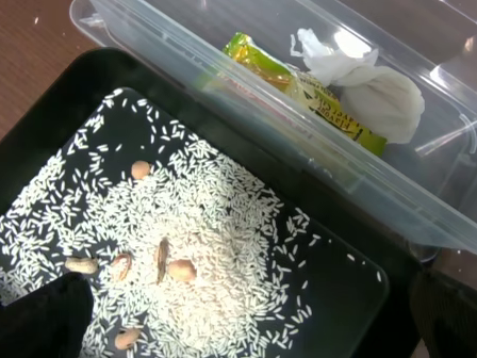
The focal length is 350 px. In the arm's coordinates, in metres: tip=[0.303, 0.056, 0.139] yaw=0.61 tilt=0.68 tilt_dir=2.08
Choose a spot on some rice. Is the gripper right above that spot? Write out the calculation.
Rice: at (214, 251)
Going straight down, the gripper lands at: (230, 262)
Gap right in the picture ≈ -0.011 m
Gap up in the picture ≈ 0.007 m
Picture right, in the arm's axes = (cos(yaw), sin(yaw)) = (cos(0.61), sin(0.61)) = (0.820, 0.573)
Picture up, in the arm's axes = (-sin(yaw), cos(yaw)) = (-0.573, 0.820)
Move = gap right × picture right + gap up × picture up = -0.011 × (0.820, 0.573) + 0.007 × (-0.573, 0.820) = (-0.013, -0.001) m
Goal = tip + move = (0.303, 0.056) + (-0.013, -0.001) = (0.290, 0.055) m
Length of the move = √((-0.013)² + (-0.001)²) = 0.013 m
Lined up (within 0.02 m)? 0.013 < 0.02, so yes
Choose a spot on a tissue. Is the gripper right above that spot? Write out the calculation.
Tissue: at (374, 86)
Going straight down, the gripper lands at: (230, 262)
Gap right in the picture ≈ 0.093 m
Gap up in the picture ≈ 0.116 m
Picture right, in the arm's axes = (cos(yaw), sin(yaw)) = (cos(0.61), sin(0.61)) = (0.820, 0.573)
Picture up, in the arm's axes = (-sin(yaw), cos(yaw)) = (-0.573, 0.820)
Move = gap right × picture right + gap up × picture up = 0.093 × (0.820, 0.573) + 0.116 × (-0.573, 0.820) = (0.010, 0.148) m
Goal = tip + move = (0.303, 0.056) + (0.010, 0.148) = (0.313, 0.204) m
Length of the move = √(0.010² + 0.148²) = 0.148 m
Lined up (within 0.02 m)? 0.148 ≥ 0.02, so no
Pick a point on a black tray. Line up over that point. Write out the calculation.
Black tray: at (54, 114)
Going straight down, the gripper lands at: (230, 262)
Gap right in the picture ≈ -0.121 m
Gap up in the picture ≈ 0.097 m
Picture right, in the arm's axes = (cos(yaw), sin(yaw)) = (cos(0.61), sin(0.61)) = (0.820, 0.573)
Picture up, in the arm's axes = (-sin(yaw), cos(yaw)) = (-0.573, 0.820)
Move = gap right × picture right + gap up × picture up = -0.121 × (0.820, 0.573) + 0.097 × (-0.573, 0.820) = (-0.155, 0.010) m
Goal = tip + move = (0.303, 0.056) + (-0.155, 0.010) = (0.148, 0.066) m
Length of the move = √((-0.155)² + 0.010²) = 0.155 m
Lined up before the move (within 0.02 m)? 0.155 ≥ 0.02, so no
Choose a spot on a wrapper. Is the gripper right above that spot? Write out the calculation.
Wrapper: at (267, 64)
Going straight down, the gripper lands at: (230, 262)
Gap right in the picture ≈ 0.024 m
Gap up in the picture ≈ 0.138 m
Picture right, in the arm's axes = (cos(yaw), sin(yaw)) = (cos(0.61), sin(0.61)) = (0.820, 0.573)
Picture up, in the arm's axes = (-sin(yaw), cos(yaw)) = (-0.573, 0.820)
Move = gap right × picture right + gap up × picture up = 0.024 × (0.820, 0.573) + 0.138 × (-0.573, 0.820) = (-0.059, 0.127) m
Goal = tip + move = (0.303, 0.056) + (-0.059, 0.127) = (0.244, 0.183) m
Length of the move = √((-0.059)² + 0.127²) = 0.140 m
Lined up (within 0.02 m)? 0.140 ≥ 0.02, so no
